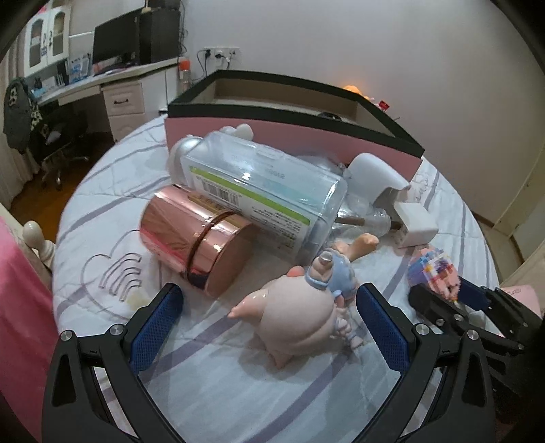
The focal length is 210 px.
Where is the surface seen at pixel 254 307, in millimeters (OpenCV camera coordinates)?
(-5, 34, 82)

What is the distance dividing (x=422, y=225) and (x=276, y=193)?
0.148 meters

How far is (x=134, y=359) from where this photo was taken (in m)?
0.054

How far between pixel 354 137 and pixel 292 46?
4.215ft

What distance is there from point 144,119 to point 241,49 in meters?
0.752

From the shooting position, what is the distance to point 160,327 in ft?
0.257

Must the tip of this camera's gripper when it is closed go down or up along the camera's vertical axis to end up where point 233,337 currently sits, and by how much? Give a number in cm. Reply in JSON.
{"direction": "down", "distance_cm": 2.3}

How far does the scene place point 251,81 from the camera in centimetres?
32.0

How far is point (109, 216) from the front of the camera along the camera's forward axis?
13.0cm

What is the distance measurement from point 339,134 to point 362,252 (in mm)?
120

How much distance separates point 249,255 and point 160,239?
2.04 inches

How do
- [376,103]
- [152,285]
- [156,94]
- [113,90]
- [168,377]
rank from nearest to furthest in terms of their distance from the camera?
[168,377] < [152,285] < [113,90] < [156,94] < [376,103]

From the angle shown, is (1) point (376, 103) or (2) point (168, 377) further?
(1) point (376, 103)

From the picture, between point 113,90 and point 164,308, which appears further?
point 113,90

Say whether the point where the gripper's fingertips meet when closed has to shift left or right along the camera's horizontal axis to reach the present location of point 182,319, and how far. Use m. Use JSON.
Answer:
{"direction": "left", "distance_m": 0.045}

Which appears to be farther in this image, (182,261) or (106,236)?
(106,236)

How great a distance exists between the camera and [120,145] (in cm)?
20.1

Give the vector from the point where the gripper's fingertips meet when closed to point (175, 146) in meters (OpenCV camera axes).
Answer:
(-0.069, -0.094, 0.011)

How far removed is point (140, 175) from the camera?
6.52 inches

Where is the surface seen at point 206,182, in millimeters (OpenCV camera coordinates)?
(-31, -22, 104)

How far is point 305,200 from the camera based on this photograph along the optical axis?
0.091m

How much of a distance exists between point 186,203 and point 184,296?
51 mm

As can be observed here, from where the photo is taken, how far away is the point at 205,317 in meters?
0.100

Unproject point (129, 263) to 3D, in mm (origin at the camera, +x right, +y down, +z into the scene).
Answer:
(-86, 25, 110)

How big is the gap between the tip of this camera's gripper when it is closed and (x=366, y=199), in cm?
10.4

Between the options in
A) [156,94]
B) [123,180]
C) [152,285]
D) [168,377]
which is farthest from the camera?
[156,94]

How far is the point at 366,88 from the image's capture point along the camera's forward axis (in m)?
1.076
